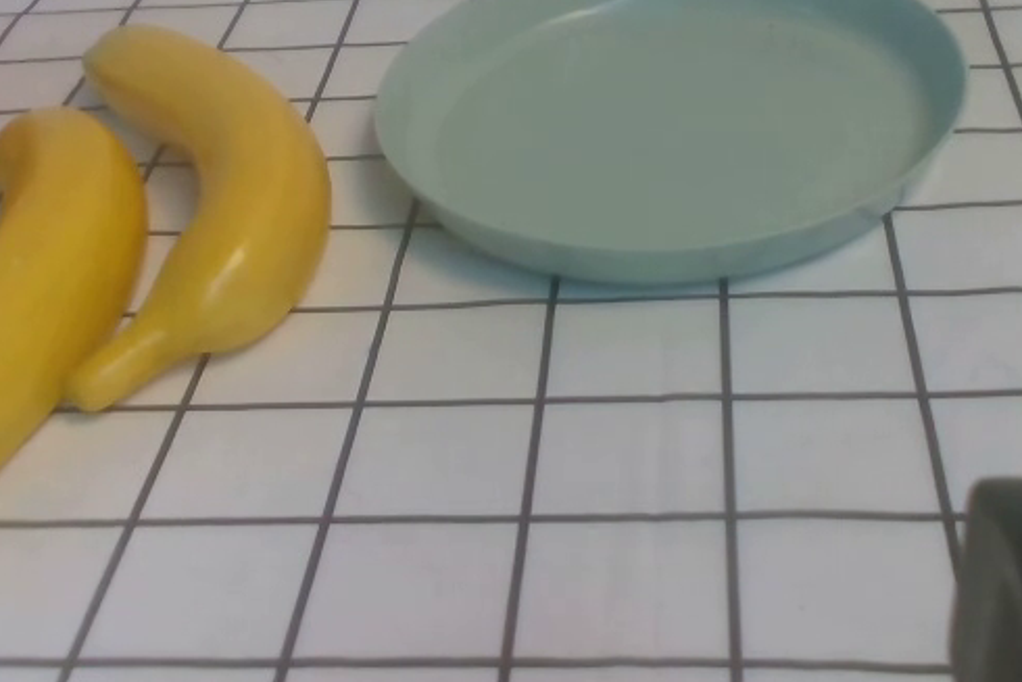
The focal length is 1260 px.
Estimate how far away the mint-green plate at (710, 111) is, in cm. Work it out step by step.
Real size ≈ 19.9 cm
Opposite edges: (382, 142), (963, 89)
Size in pixels = √((963 − 382)² + (142 − 89)²) = 583 px
Distance = focal length × real size ÷ size in pixels = 1260 × 19.9 ÷ 583 = 43.0 cm
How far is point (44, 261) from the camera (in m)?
0.366
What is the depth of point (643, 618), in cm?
29.4
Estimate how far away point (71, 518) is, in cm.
33.9
